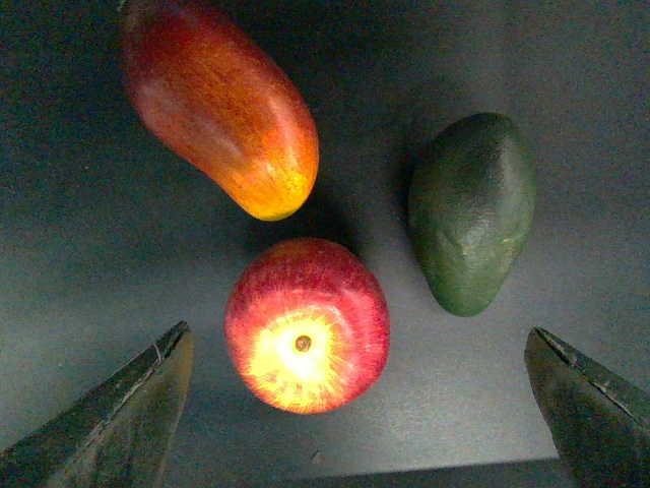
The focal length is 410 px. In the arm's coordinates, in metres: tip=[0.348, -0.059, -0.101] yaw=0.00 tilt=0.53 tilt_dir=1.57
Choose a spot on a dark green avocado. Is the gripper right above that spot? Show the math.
Dark green avocado: at (472, 214)
Where the gripper would land: (343, 305)
Gap right in the image ≈ 0.055 m
Gap up in the image ≈ 0.039 m
Image right, in the arm's axes = (cos(yaw), sin(yaw)) = (cos(0.00), sin(0.00)) = (1.000, 0.000)
Image up, in the arm's axes = (-sin(yaw), cos(yaw)) = (0.000, 1.000)
Move = gap right · image right + gap up · image up = 0.055 · (1.000, 0.000) + 0.039 · (0.000, 1.000) = (0.055, 0.039) m
Target = tip + move = (0.348, -0.059) + (0.055, 0.039) = (0.403, -0.020) m
Length of the move = √(0.055² + 0.039²) = 0.067 m
Lined up (within 0.02 m)? 0.067 ≥ 0.02, so no
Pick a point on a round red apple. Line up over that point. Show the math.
Round red apple: at (307, 325)
Where the gripper would land: (343, 305)
Gap right in the image ≈ -0.015 m
Gap up in the image ≈ -0.008 m
Image right, in the arm's axes = (cos(yaw), sin(yaw)) = (cos(0.00), sin(0.00)) = (1.000, 0.000)
Image up, in the arm's axes = (-sin(yaw), cos(yaw)) = (0.000, 1.000)
Move = gap right · image right + gap up · image up = -0.015 · (1.000, 0.000) + (-0.008) · (0.000, 1.000) = (-0.015, -0.008) m
Target = tip + move = (0.348, -0.059) + (-0.015, -0.008) = (0.333, -0.067) m
Length of the move = √((-0.015)² + (-0.008)²) = 0.017 m
Lined up already (within 0.02 m)? 0.017 < 0.02, so yes
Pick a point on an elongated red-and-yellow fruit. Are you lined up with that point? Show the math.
Elongated red-and-yellow fruit: at (224, 102)
Where the gripper would land: (343, 305)
Gap right in the image ≈ -0.051 m
Gap up in the image ≈ 0.085 m
Image right, in the arm's axes = (cos(yaw), sin(yaw)) = (cos(0.00), sin(0.00)) = (1.000, 0.000)
Image up, in the arm's axes = (-sin(yaw), cos(yaw)) = (0.000, 1.000)
Move = gap right · image right + gap up · image up = -0.051 · (1.000, 0.000) + 0.085 · (0.000, 1.000) = (-0.051, 0.085) m
Target = tip + move = (0.348, -0.059) + (-0.051, 0.085) = (0.297, 0.026) m
Length of the move = √((-0.051)² + 0.085²) = 0.099 m
Lined up (within 0.02 m)? 0.099 ≥ 0.02, so no
